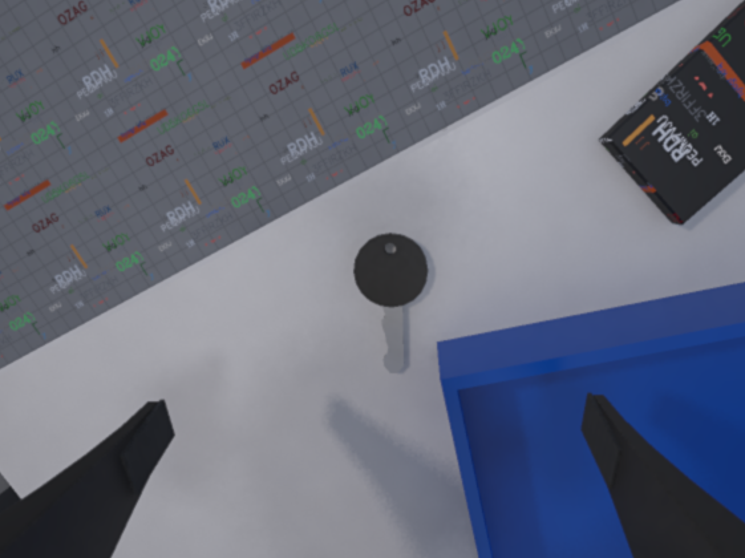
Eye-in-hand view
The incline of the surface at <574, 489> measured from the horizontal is 0°.
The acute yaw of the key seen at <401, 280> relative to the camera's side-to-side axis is 72°.
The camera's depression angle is 76°.
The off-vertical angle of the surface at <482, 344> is 0°.
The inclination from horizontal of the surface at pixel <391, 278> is 0°.
